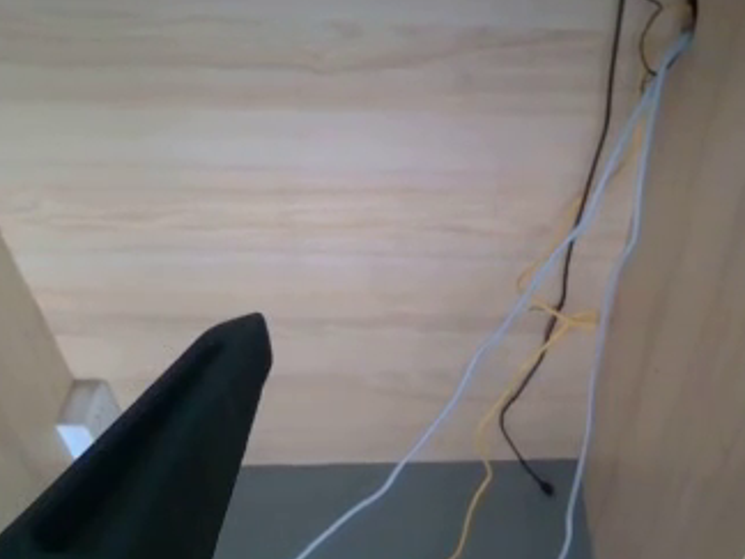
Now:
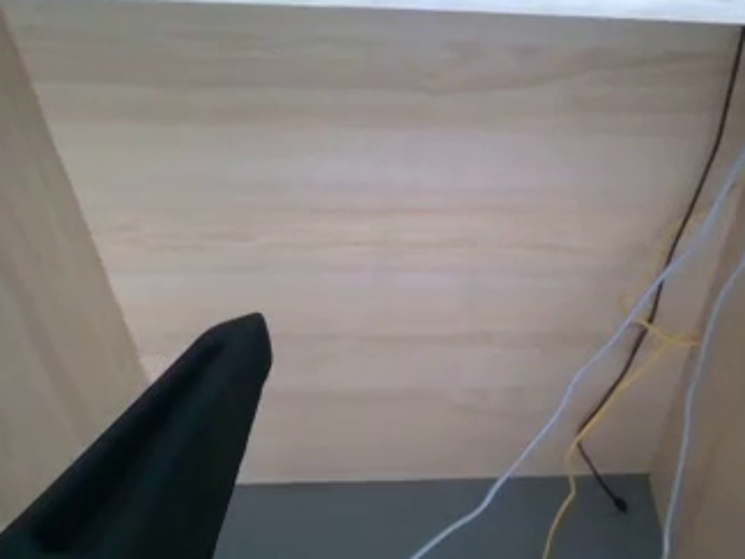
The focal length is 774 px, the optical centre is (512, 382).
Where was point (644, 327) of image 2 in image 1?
[549, 311]
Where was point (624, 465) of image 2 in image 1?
[548, 450]
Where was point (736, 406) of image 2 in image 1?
[635, 387]
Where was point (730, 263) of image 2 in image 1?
[631, 245]
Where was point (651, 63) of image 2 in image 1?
[532, 41]
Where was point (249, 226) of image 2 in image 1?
[148, 205]
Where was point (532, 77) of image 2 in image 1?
[414, 55]
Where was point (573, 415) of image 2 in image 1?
[494, 398]
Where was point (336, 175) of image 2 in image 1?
[229, 155]
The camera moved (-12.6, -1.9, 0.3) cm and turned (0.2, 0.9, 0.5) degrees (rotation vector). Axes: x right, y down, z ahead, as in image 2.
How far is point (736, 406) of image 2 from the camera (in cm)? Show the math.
In image 1: (635, 387)
Lens distortion: small
Without the rotation = (635, 387) rotated by (-0.2, -0.9, -0.5) degrees = (623, 389)
Disparity in x = 623 - 736 = -113 px
Pixels from centre = 623 - 512 = 111 px
Depth = (focal length × move right - pixels from centre × move ahead) / disparity = (774 × (-12.6) - 111 × 0.3) / (-113) = (-9752.4 - 33.3) / (-113) = -9785.7 / (-113) = 86.6 cm
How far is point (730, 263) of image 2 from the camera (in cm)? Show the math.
In image 1: (631, 245)
Lens distortion: small
Without the rotation = (631, 245) rotated by (-0.2, -0.9, -0.5) degrees = (617, 247)
Disparity in x = 617 - 730 = -113 px
Pixels from centre = 617 - 512 = 105 px
Depth = (focal length × move right - pixels from centre × move ahead) / disparity = (774 × (-12.6) - 105 × 0.3) / (-113) = (-9752.4 - 31.5) / (-113) = -9783.9 / (-113) = 86.6 cm
